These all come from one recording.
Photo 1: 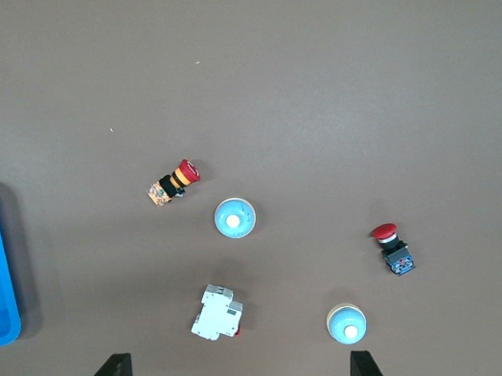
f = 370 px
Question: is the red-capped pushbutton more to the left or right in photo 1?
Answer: right

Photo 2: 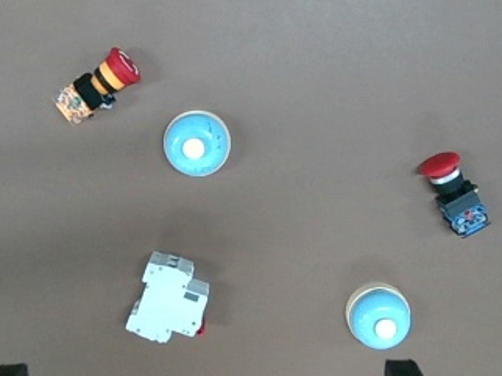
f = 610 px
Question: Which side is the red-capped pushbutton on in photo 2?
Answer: right

